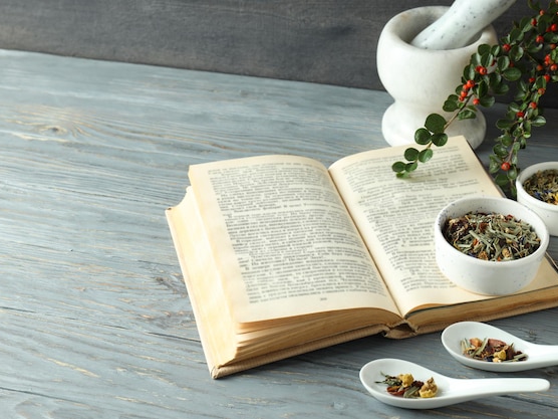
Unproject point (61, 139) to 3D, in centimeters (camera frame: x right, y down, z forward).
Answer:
(-33, -11, 122)

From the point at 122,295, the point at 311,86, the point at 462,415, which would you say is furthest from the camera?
the point at 311,86

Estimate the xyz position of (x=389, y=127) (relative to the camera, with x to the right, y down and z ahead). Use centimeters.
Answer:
(17, -12, 120)

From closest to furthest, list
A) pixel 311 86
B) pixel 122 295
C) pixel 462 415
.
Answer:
pixel 462 415 → pixel 122 295 → pixel 311 86

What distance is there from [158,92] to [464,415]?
791 mm

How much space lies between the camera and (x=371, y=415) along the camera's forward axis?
788 mm

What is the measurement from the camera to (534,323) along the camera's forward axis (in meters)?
0.89

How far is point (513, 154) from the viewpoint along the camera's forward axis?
1023 millimetres

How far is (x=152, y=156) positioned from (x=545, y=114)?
628 mm

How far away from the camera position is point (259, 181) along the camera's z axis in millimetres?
1006

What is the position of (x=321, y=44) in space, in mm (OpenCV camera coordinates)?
(72, -278, 1362)

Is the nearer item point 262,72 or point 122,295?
point 122,295

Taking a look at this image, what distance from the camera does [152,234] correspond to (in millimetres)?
1027

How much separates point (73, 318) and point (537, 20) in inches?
26.4

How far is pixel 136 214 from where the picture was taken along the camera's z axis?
1.06 metres

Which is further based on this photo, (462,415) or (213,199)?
(213,199)

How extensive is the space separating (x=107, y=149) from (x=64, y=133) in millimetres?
87

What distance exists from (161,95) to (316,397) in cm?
70

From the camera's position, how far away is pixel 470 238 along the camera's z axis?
895 millimetres

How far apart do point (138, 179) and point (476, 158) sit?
464 mm

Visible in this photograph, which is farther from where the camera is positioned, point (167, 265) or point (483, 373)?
point (167, 265)

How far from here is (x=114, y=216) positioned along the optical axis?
3.47ft

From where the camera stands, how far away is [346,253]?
91 cm
